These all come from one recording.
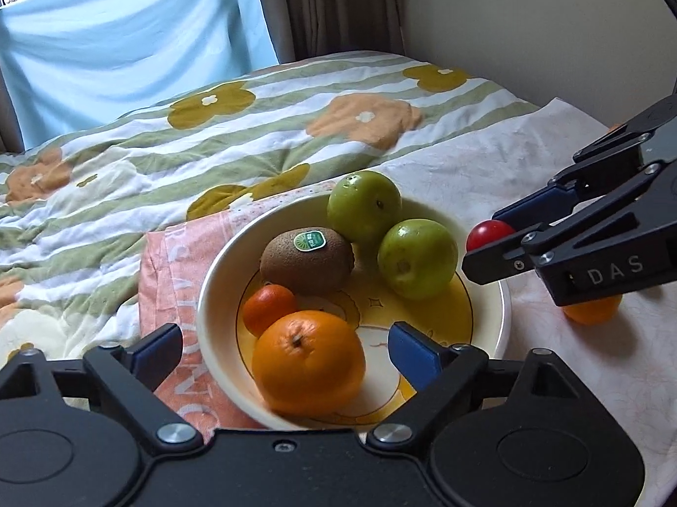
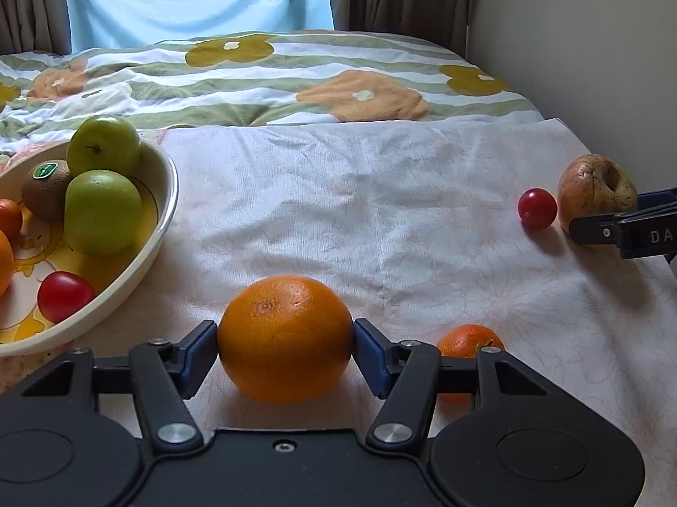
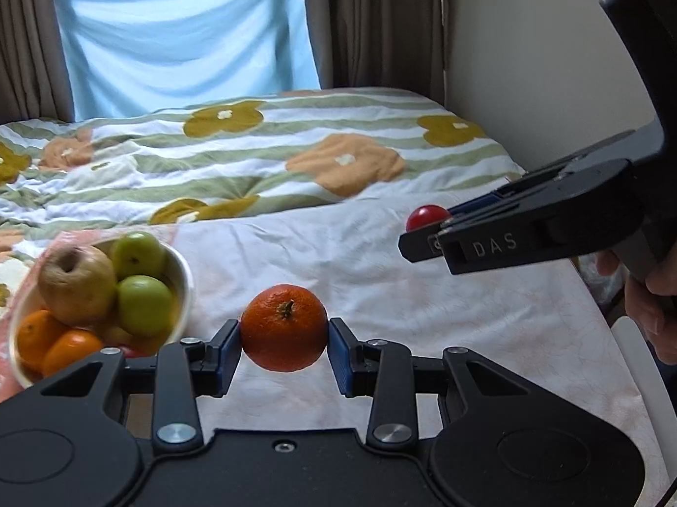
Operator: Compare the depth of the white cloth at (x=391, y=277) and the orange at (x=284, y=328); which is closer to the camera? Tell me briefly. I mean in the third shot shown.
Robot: Looks like the orange.
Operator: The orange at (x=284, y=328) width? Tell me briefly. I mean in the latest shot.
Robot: Close to 0.034 m.
